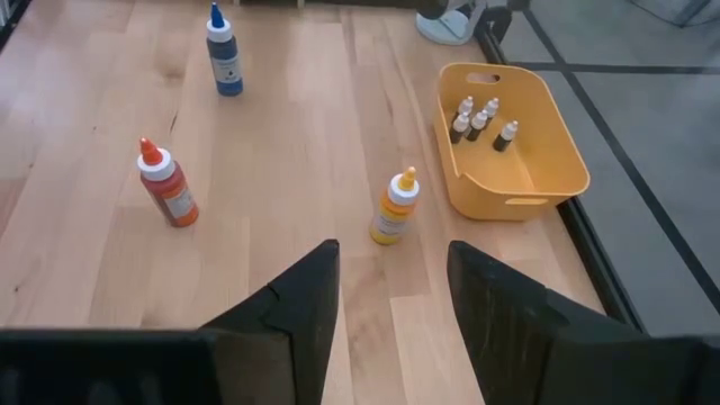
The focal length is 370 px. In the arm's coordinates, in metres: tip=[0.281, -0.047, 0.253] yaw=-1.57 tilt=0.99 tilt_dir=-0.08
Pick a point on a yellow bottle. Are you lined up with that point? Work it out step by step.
Yellow bottle: at (403, 189)
Spot straight below the gripper: (333, 392)
Error right in the picture ≈ 0.049 m
Error up in the picture ≈ 0.154 m
Picture right, in the arm's axes = (cos(yaw), sin(yaw)) = (cos(-1.57), sin(-1.57)) = (0.001, -1.000)
Picture up, in the arm's axes = (-sin(yaw), cos(yaw)) = (1.000, 0.001)
Move = error right × picture right + error up × picture up = 0.049 × (0.001, -1.000) + 0.154 × (1.000, 0.001) = (0.154, -0.049) m
Goal = tip + move = (0.281, -0.047) + (0.154, -0.049) = (0.435, -0.096) m
Length of the move = √(0.154² + (-0.049)²) = 0.162 m
Lined up (within 0.02 m)? 0.162 ≥ 0.02, so no
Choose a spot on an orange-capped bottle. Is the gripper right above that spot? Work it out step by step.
Orange-capped bottle: at (161, 172)
Spot straight below the gripper: (333, 392)
Error right in the picture ≈ -0.164 m
Error up in the picture ≈ 0.153 m
Picture right, in the arm's axes = (cos(yaw), sin(yaw)) = (cos(-1.57), sin(-1.57)) = (0.001, -1.000)
Picture up, in the arm's axes = (-sin(yaw), cos(yaw)) = (1.000, 0.001)
Move = error right × picture right + error up × picture up = -0.164 × (0.001, -1.000) + 0.153 × (1.000, 0.001) = (0.153, 0.164) m
Goal = tip + move = (0.281, -0.047) + (0.153, 0.164) = (0.434, 0.117) m
Length of the move = √(0.153² + 0.164²) = 0.224 m
Lined up (within 0.02 m)? 0.224 ≥ 0.02, so no
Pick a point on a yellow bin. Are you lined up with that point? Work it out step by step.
Yellow bin: at (521, 173)
Spot straight below the gripper: (333, 392)
Error right in the picture ≈ 0.239 m
Error up in the picture ≈ 0.265 m
Picture right, in the arm's axes = (cos(yaw), sin(yaw)) = (cos(-1.57), sin(-1.57)) = (0.001, -1.000)
Picture up, in the arm's axes = (-sin(yaw), cos(yaw)) = (1.000, 0.001)
Move = error right × picture right + error up × picture up = 0.239 × (0.001, -1.000) + 0.265 × (1.000, 0.001) = (0.265, -0.239) m
Goal = tip + move = (0.281, -0.047) + (0.265, -0.239) = (0.546, -0.286) m
Length of the move = √(0.265² + (-0.239)²) = 0.357 m
Lined up (within 0.02 m)? 0.357 ≥ 0.02, so no
